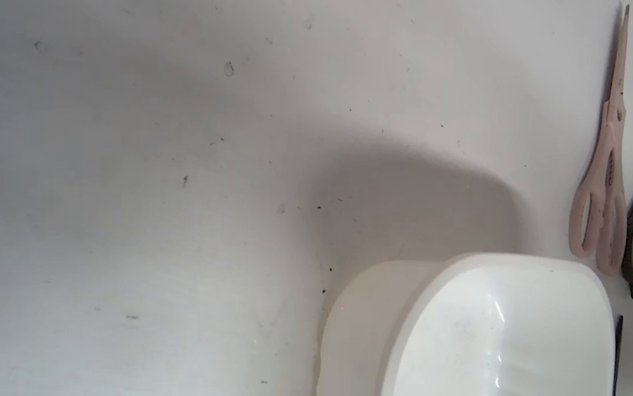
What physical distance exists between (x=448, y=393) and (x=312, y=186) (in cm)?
14.7

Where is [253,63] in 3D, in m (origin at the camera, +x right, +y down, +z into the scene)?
(-0.027, -0.054, 0.178)

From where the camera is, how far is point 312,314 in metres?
0.191

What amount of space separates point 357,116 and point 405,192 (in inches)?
1.91

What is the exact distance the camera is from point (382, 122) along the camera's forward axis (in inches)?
8.31

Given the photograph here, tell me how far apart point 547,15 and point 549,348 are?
0.216 m

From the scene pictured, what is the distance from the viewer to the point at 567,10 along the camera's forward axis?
29.5 cm

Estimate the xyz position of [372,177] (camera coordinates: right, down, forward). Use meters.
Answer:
(0.030, -0.010, 0.208)

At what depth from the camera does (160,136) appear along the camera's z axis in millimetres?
160

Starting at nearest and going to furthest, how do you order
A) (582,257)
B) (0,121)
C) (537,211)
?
(0,121)
(537,211)
(582,257)

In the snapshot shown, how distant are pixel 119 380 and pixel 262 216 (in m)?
0.080

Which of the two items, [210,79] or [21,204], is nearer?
[21,204]

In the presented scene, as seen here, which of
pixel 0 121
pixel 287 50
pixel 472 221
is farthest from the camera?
pixel 472 221

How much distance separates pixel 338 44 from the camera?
19.9 cm

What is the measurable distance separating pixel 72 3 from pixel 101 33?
0.038ft

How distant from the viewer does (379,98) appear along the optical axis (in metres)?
0.211

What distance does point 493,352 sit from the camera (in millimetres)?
246

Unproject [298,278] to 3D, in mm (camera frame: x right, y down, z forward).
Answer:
(-8, 36, 188)

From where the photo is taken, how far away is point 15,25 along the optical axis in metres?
0.140

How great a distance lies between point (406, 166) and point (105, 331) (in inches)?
6.19

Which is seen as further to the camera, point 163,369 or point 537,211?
point 537,211

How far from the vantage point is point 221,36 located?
0.563 feet

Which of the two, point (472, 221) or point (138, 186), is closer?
point (138, 186)
